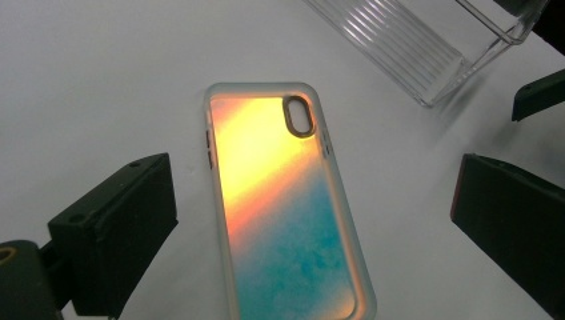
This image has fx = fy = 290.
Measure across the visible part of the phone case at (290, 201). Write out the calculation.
Physical size: about 7.7 cm
Edge pixels: (217, 211), (344, 194)
Apparent size = sqrt((344 - 217)^2 + (211 - 194)^2) = 128 px
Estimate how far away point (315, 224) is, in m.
0.167
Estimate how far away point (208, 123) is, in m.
0.175
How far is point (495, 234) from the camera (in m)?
0.079
